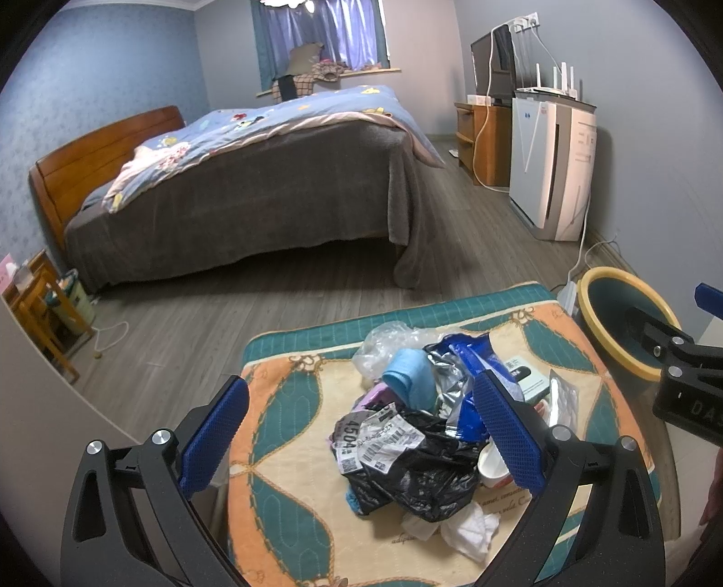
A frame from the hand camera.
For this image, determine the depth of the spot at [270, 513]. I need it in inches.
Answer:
8.6 inches, roughly.
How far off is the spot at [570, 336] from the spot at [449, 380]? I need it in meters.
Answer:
Best guess: 0.217 meters.
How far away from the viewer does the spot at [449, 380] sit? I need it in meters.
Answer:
Somewhere near 0.296 meters.
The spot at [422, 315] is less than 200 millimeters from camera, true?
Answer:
no
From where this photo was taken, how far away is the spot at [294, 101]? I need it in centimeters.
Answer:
Around 155.4 centimeters.
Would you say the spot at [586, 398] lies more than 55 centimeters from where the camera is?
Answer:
no
